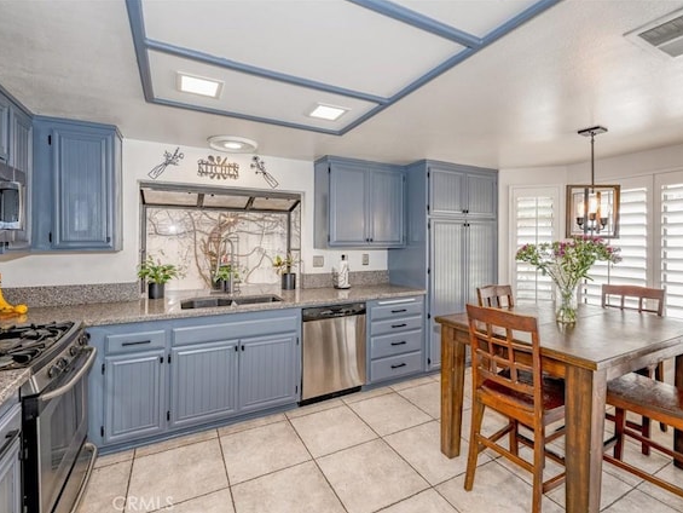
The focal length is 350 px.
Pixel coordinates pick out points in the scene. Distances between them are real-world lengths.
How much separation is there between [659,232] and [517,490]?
9.72ft

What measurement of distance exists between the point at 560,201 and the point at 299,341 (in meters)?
3.46

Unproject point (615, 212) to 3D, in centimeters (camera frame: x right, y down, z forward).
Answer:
(201, -32, 254)

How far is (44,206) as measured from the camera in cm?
243

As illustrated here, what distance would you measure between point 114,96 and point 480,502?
3.18 m

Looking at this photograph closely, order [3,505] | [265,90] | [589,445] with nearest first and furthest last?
[3,505]
[589,445]
[265,90]

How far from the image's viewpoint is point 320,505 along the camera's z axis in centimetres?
193

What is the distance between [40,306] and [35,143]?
1201mm

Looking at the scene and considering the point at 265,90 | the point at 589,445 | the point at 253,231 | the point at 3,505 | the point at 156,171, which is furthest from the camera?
the point at 253,231

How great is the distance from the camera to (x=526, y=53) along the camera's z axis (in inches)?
64.7

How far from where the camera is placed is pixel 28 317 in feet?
7.59

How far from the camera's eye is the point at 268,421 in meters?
2.84

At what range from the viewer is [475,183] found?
4.05m

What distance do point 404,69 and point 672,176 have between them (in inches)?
126

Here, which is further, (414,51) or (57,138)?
(57,138)

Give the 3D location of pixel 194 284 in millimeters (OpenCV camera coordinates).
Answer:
(-1458, 280, 3436)

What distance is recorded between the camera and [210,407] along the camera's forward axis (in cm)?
265

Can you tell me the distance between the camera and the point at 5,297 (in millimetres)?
2558

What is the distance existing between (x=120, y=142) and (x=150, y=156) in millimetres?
251

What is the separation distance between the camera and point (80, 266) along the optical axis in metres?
2.80

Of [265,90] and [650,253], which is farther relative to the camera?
[650,253]

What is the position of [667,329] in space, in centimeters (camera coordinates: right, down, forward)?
(198, 44, 211)

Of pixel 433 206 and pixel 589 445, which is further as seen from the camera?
pixel 433 206
